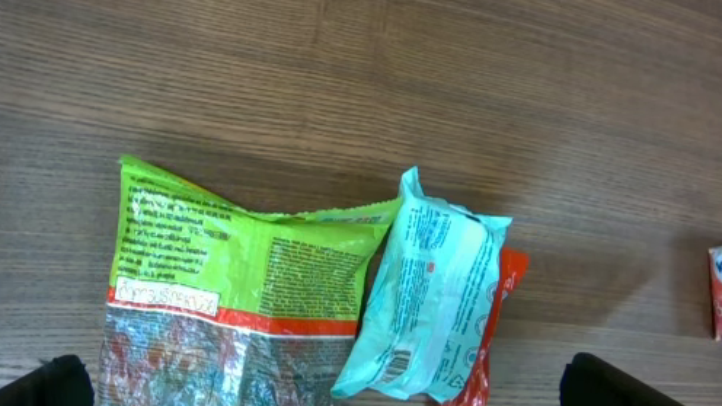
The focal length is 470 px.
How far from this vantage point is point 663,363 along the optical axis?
0.356 m

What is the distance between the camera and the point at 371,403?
281mm

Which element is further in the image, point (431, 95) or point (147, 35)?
point (431, 95)

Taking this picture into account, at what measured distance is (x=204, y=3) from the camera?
0.245 m

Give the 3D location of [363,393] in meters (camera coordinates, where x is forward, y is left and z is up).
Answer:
(0.279, -0.001, -0.114)

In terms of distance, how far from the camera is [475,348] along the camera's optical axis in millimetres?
261

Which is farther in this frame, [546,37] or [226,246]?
[546,37]

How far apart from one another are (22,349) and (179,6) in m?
0.191

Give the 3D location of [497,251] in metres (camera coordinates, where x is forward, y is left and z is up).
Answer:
(0.263, -0.074, -0.026)

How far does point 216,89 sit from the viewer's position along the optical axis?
0.248m

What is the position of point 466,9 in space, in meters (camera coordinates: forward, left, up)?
(0.296, -0.064, 0.119)

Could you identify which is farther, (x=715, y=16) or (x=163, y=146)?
(x=715, y=16)

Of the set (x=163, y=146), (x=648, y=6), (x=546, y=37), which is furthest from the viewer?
(x=648, y=6)

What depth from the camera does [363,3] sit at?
274 millimetres

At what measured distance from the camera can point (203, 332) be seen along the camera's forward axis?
22.5 centimetres

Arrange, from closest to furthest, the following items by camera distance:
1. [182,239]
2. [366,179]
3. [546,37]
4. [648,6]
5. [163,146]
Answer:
[182,239]
[163,146]
[366,179]
[546,37]
[648,6]

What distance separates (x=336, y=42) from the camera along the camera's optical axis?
0.885 feet

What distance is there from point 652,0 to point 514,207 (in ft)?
0.595

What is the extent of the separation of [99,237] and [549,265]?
0.897ft

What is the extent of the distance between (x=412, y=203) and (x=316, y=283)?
0.065 meters

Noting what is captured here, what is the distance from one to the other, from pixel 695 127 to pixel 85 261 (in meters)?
0.414

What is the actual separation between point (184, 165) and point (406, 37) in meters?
0.148

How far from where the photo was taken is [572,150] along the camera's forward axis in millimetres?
325
